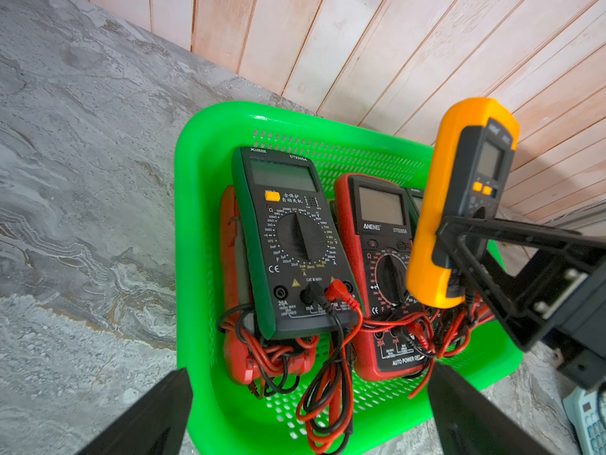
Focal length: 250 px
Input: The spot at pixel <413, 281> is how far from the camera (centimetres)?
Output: about 19.3 cm
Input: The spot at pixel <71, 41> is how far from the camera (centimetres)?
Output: about 28.7 cm
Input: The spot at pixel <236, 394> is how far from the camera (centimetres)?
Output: about 18.9 cm
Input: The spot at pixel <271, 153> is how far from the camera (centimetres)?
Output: about 24.9 cm
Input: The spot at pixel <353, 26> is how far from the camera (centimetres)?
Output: about 33.0 cm
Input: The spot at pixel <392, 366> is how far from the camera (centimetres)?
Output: about 21.2 cm
